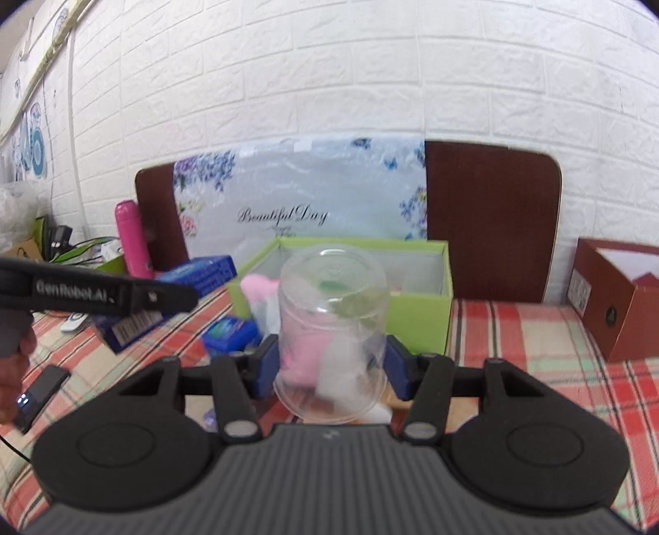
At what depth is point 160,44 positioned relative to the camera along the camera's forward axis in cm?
46.0

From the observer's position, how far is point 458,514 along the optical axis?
3.3 centimetres

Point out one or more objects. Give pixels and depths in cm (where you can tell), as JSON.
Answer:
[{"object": "brown box", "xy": [618, 301]}, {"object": "green box", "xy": [416, 317], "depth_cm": 31.5}, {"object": "clear plastic cup", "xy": [332, 329]}, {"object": "pink bottle", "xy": [132, 239], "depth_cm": 58.5}]

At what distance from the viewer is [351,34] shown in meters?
0.370

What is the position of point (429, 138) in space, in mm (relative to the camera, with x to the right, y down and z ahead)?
(142, -183, 395)

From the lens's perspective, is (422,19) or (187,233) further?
(187,233)

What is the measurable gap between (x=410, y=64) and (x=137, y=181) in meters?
0.631

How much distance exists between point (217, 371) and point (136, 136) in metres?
0.735

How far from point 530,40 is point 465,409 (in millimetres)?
502

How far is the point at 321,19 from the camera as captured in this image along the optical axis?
14.61 inches

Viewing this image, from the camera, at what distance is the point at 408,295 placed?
1.014 ft

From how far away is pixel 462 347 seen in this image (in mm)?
348

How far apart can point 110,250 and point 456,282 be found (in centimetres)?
78.6

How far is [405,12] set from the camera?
1.083 feet

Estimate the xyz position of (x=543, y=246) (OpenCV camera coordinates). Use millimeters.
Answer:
(323, -31, 381)

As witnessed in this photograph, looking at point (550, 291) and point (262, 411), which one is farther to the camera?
point (550, 291)

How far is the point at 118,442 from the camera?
0.139 ft
